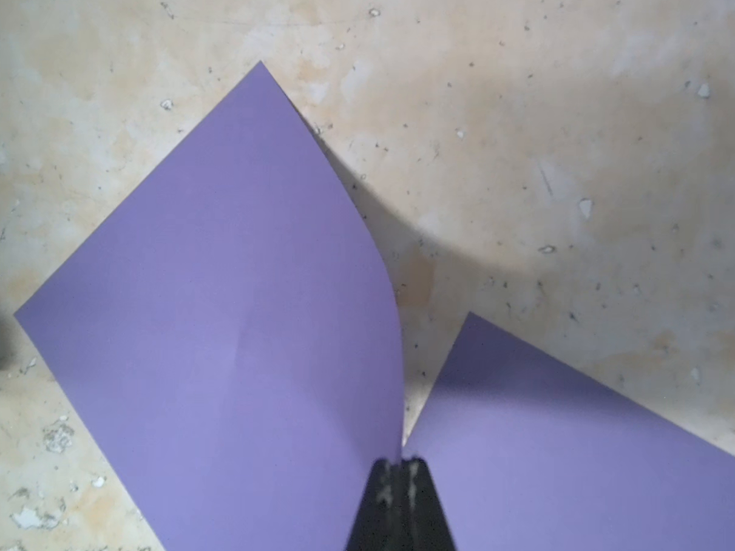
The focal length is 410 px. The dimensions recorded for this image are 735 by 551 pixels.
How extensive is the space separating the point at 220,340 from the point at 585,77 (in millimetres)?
148

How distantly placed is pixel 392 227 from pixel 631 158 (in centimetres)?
7.6

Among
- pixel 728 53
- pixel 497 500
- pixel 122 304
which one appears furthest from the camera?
pixel 122 304

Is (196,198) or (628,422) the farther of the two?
(196,198)

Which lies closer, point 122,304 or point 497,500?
point 497,500

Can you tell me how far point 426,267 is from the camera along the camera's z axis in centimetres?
13.7

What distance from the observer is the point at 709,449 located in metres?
0.123

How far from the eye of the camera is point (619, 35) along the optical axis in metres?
0.114

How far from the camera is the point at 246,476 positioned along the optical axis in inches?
6.26

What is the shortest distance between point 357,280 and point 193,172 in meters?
0.073

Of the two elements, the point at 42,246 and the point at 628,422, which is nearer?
the point at 628,422

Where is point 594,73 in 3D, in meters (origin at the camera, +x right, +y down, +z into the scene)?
(0.069, -0.057, 0.117)

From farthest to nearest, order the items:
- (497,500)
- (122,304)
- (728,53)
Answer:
1. (122,304)
2. (497,500)
3. (728,53)

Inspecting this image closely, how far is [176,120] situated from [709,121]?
0.577 ft

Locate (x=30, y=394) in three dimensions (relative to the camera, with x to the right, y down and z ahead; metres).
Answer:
(-0.144, 0.047, 0.186)

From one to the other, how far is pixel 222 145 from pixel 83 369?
0.345 feet

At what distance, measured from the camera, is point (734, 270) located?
115 mm

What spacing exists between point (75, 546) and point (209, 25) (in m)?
0.209

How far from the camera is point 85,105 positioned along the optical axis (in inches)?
6.39

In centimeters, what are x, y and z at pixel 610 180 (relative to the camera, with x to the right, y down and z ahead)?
(7.5, -2.7, 12.0)

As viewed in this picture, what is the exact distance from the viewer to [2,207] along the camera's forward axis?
0.585ft

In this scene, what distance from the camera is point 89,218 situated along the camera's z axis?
168 mm

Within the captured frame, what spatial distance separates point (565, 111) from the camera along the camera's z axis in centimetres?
12.0
